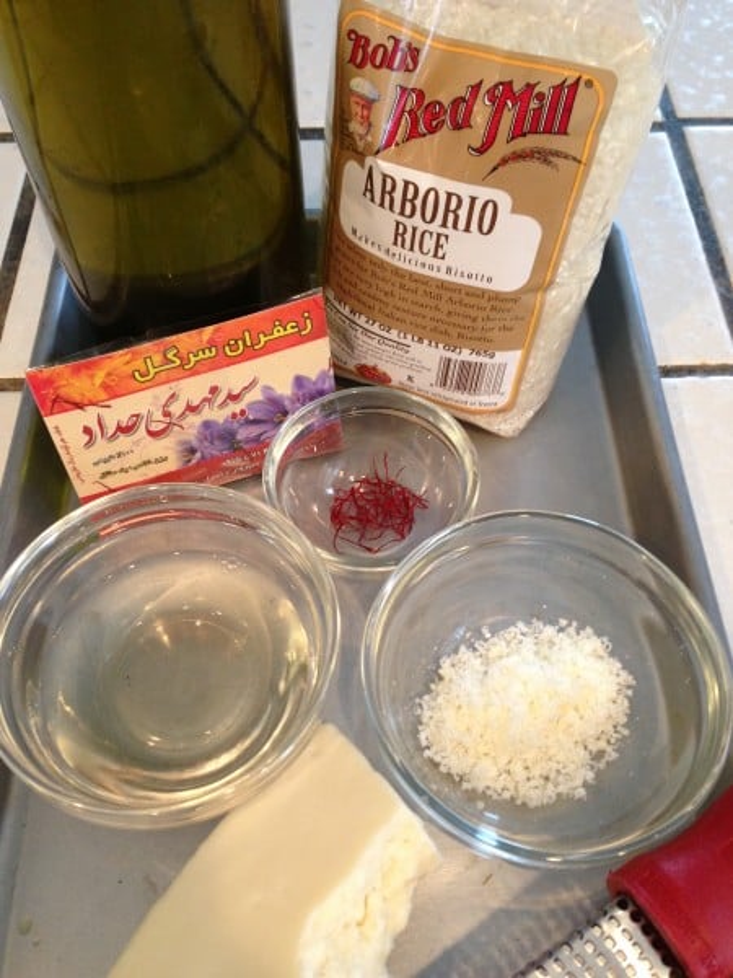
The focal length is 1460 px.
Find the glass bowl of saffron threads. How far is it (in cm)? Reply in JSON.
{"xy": [370, 475], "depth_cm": 47.4}
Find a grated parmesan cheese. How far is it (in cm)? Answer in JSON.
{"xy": [526, 713], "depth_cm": 41.0}
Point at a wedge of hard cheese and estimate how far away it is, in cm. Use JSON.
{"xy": [294, 881], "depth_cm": 36.7}
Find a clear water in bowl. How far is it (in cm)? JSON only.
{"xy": [171, 675], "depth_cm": 42.4}
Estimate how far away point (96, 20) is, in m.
0.356
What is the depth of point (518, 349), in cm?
43.9
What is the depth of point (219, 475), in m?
0.456
